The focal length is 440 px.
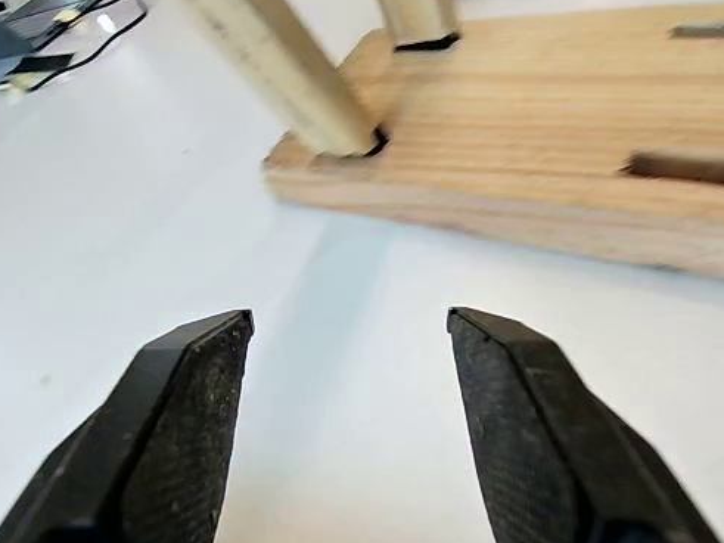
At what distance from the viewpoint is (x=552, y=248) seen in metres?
0.182

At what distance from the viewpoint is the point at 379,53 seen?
0.283 m

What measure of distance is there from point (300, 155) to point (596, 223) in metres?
0.144

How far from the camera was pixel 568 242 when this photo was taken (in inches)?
6.94

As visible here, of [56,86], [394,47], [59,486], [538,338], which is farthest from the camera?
[56,86]

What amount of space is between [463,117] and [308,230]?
0.306 ft

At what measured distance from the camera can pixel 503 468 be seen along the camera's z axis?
72 millimetres

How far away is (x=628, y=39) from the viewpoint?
21.9cm

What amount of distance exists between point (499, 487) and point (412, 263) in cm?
13.3

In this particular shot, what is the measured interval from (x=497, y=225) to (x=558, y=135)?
0.044 m

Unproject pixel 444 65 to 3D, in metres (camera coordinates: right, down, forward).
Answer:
(0.045, -0.112, 0.253)

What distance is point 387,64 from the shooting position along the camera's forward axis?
27.3 centimetres

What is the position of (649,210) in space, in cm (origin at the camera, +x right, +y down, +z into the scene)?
(9.4, -2.0, 15.5)

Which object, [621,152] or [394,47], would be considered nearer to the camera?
[621,152]

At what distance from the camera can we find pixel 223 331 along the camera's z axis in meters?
0.084

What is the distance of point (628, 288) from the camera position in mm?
161

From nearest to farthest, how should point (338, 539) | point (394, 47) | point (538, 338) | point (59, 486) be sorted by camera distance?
point (59, 486) → point (538, 338) → point (338, 539) → point (394, 47)

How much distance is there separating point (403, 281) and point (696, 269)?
0.102 m

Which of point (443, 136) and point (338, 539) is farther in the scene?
point (443, 136)

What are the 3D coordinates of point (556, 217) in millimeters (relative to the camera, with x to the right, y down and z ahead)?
(72, -20, 173)

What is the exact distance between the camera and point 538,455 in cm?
6.1

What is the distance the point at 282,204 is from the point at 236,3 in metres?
0.108

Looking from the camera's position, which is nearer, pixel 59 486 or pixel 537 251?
pixel 59 486
